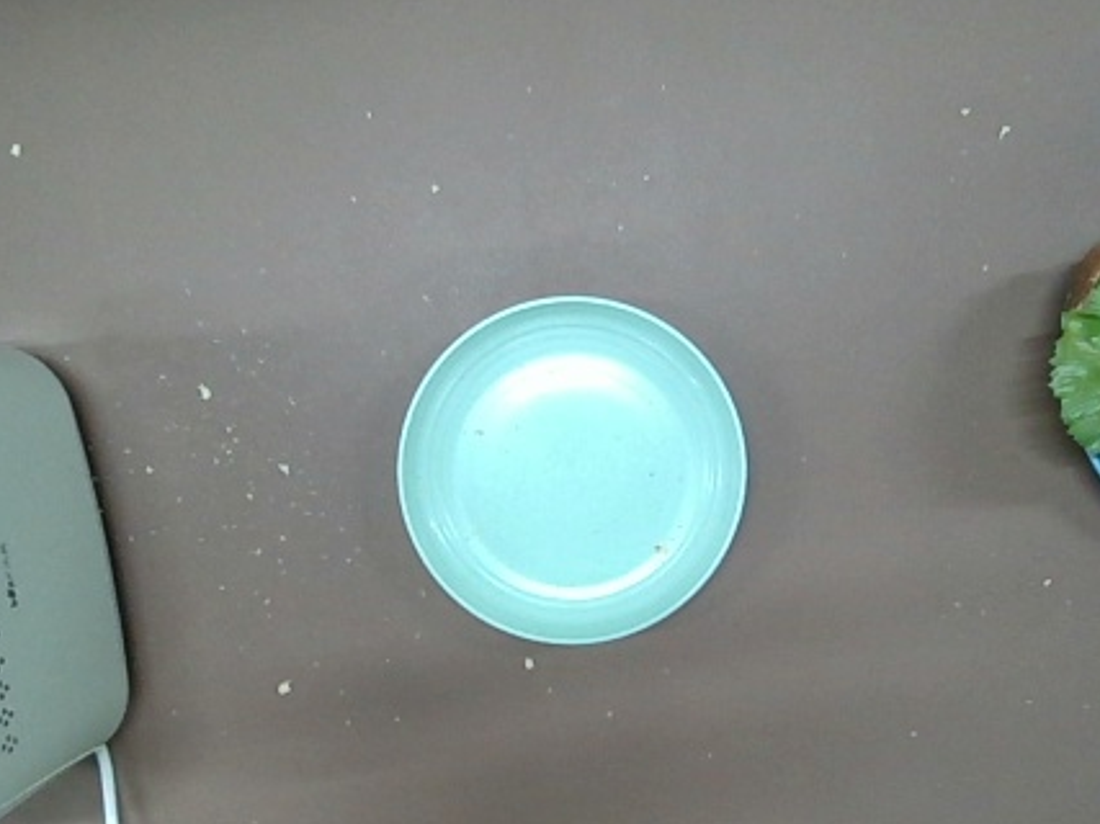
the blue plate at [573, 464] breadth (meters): 0.20
